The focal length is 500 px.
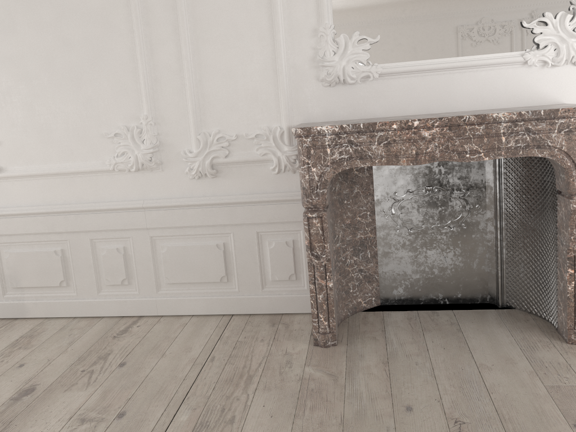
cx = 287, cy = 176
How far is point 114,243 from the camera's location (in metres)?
3.39

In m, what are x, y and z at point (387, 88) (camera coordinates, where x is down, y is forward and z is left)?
(-0.53, 2.98, -0.60)

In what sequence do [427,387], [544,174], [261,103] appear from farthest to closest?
1. [261,103]
2. [544,174]
3. [427,387]

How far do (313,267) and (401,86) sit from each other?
1.19 m

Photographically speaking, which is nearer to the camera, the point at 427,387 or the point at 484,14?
the point at 427,387

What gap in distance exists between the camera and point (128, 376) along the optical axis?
8.72 ft

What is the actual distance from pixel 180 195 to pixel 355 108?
4.16 ft

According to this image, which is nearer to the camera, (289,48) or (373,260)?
(289,48)

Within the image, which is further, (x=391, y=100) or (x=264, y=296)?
(x=264, y=296)

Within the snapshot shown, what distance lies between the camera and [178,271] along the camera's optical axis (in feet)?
10.9

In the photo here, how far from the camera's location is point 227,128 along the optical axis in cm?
316

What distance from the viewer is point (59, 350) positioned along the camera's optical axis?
302 cm

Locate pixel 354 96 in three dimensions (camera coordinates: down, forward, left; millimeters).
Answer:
(-484, 3015, -404)

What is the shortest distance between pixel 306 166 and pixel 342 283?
2.88ft

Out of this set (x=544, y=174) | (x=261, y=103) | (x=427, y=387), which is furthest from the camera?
(x=261, y=103)

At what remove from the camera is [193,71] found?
3.12m

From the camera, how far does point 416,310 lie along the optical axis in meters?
3.18

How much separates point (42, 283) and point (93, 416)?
1.47m

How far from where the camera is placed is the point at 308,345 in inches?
112

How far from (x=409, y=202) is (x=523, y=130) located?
90 centimetres

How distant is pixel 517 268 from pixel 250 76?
2.01m

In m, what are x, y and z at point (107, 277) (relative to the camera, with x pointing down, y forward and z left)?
(0.69, 3.42, 1.24)

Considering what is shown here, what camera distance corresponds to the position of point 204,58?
10.2 feet
